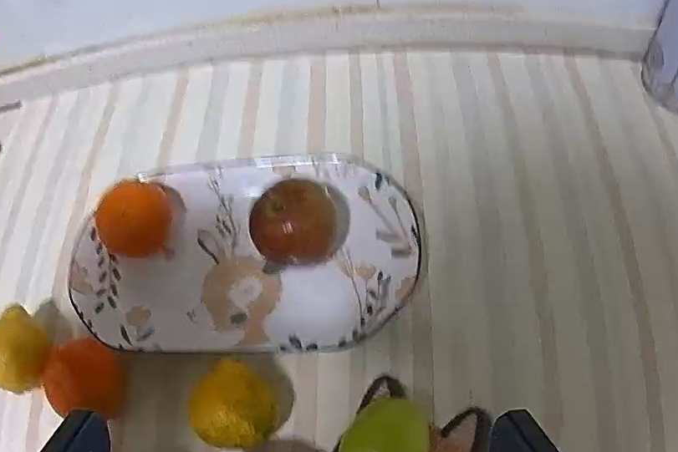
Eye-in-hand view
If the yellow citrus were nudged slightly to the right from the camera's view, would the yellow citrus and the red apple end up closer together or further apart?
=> closer together
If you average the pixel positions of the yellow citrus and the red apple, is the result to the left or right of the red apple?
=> left
